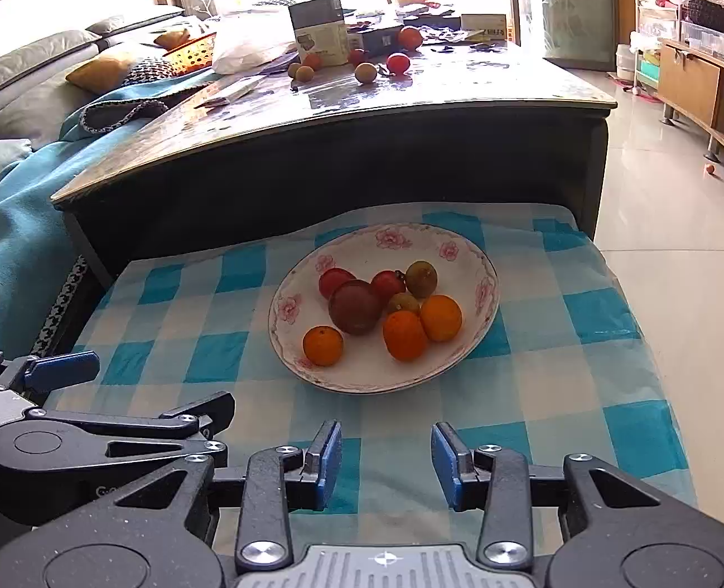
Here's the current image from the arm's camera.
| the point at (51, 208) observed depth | 44.3 cm. |
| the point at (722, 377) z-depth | 49.6 cm. |
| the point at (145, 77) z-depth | 108.0 cm. |
